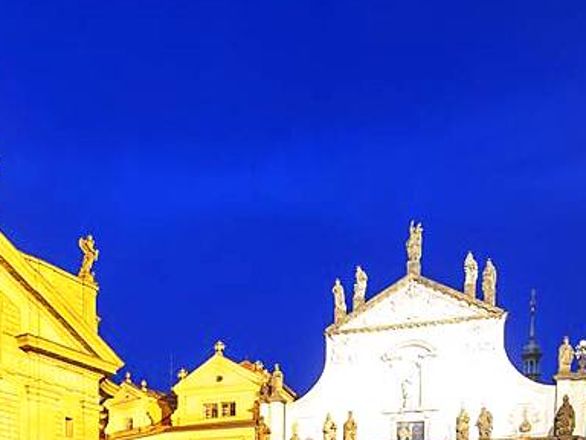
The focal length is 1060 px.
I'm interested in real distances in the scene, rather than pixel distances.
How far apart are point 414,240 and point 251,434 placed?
13.4 m

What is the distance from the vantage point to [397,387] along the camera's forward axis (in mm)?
52905

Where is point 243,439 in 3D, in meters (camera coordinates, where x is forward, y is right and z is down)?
(56.28, -2.67, 11.61)

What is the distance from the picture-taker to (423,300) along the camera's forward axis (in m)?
52.9

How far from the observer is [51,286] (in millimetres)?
38687

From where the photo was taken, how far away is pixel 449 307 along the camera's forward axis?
52343 millimetres

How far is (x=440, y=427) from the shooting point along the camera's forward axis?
169ft

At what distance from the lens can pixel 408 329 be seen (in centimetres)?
5285

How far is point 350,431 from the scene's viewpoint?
172 ft

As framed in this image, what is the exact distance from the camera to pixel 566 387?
163ft

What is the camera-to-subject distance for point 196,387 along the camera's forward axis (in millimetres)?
59097

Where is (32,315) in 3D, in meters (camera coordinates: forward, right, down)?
(36.61, -9.09, 3.33)

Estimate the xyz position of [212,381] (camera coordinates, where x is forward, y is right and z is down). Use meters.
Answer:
(59.22, -4.51, 9.00)
